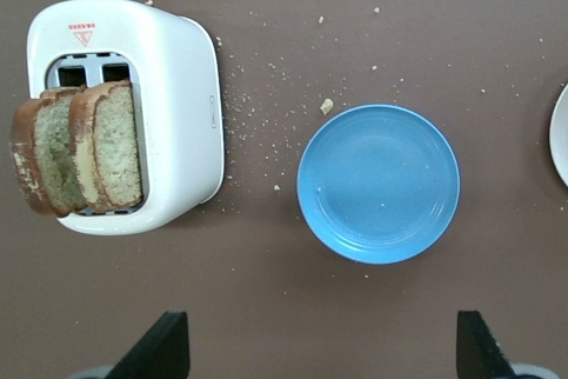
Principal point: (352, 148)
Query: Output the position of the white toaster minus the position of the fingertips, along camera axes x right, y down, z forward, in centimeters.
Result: (-22.7, -15.7, 24.2)
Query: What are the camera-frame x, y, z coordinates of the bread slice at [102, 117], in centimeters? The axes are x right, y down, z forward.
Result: (-20.1, -2.5, 36.4)
